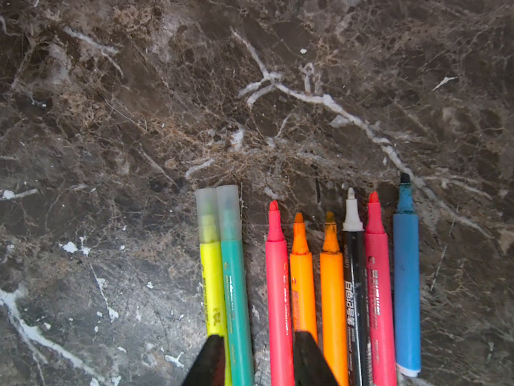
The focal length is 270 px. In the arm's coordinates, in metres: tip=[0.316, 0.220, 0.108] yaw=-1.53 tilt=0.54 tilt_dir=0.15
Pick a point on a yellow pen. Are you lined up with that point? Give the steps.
Yellow pen: at (213, 282)
Spot straight below the gripper: (268, 286)
Gap right in the picture ≈ -0.036 m
Gap up in the picture ≈ 0.003 m
Picture right, in the arm's axes = (cos(yaw), sin(yaw)) = (cos(-1.53), sin(-1.53)) = (0.041, -0.999)
Picture up, in the arm's axes = (-sin(yaw), cos(yaw)) = (0.999, 0.041)
Move = gap right × picture right + gap up × picture up = -0.036 × (0.041, -0.999) + 0.003 × (0.999, 0.041) = (0.002, 0.036) m
New position = tip + move = (0.316, 0.220) + (0.002, 0.036) = (0.318, 0.256) m
Distance to move = √(0.002² + 0.036²) = 0.036 m
Lined up (within 0.02 m)? 0.036 ≥ 0.02, so no
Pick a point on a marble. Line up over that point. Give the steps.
Marble: at (457, 83)
Spot straight below the gripper: (268, 286)
Gap right in the picture ≈ 0.134 m
Gap up in the picture ≈ 0.133 m
Picture right, in the arm's axes = (cos(yaw), sin(yaw)) = (cos(-1.53), sin(-1.53)) = (0.041, -0.999)
Picture up, in the arm's axes = (-sin(yaw), cos(yaw)) = (0.999, 0.041)
Move = gap right × picture right + gap up × picture up = 0.134 × (0.041, -0.999) + 0.133 × (0.999, 0.041) = (0.138, -0.128) m
New position = tip + move = (0.316, 0.220) + (0.138, -0.128) = (0.454, 0.092) m
Distance to move = √(0.138² + (-0.128)²) = 0.188 m
Lined up before the move (within 0.02 m)? 0.188 ≥ 0.02, so no
